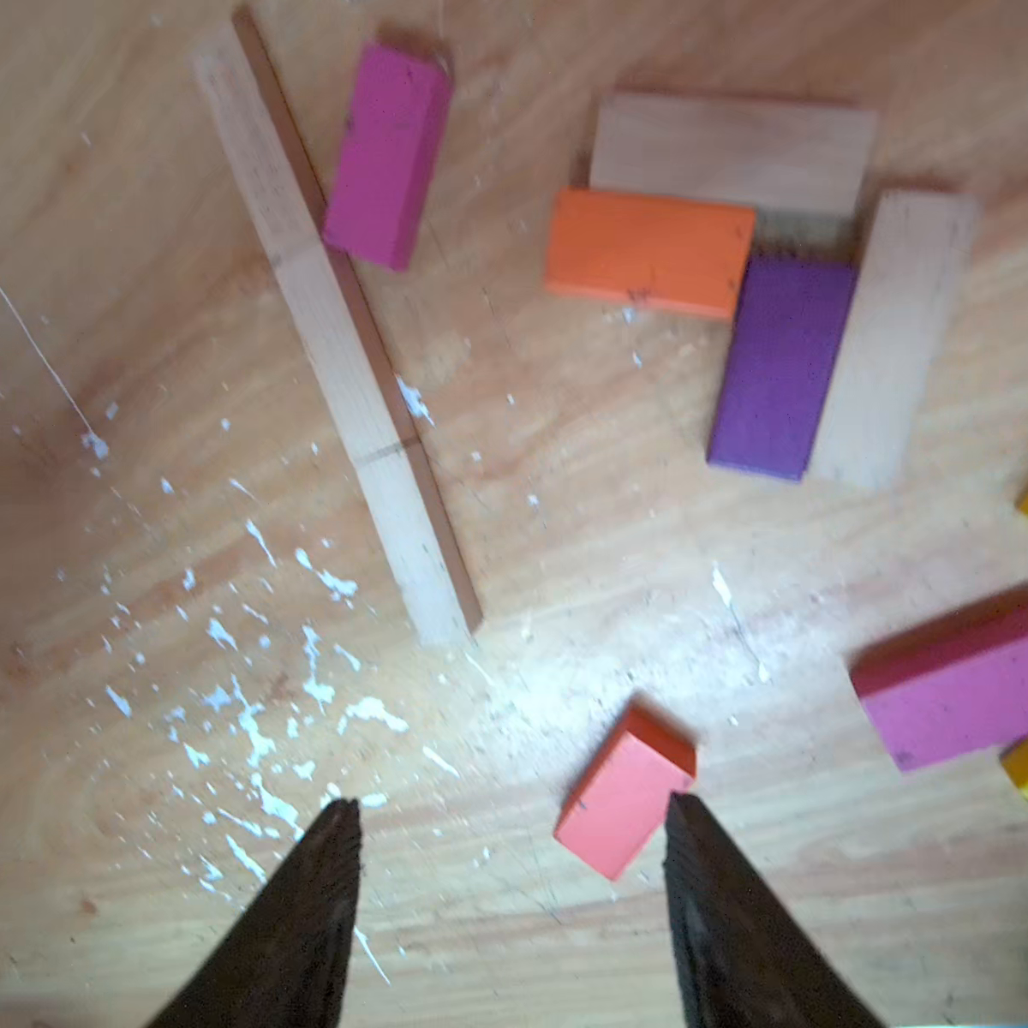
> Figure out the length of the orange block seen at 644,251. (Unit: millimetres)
60 millimetres
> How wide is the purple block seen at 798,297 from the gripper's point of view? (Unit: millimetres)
30 millimetres
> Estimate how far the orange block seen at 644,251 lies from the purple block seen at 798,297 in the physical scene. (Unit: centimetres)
4.7 centimetres
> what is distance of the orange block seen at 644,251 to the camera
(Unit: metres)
0.178 metres
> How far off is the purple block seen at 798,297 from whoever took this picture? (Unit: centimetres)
16.8 centimetres
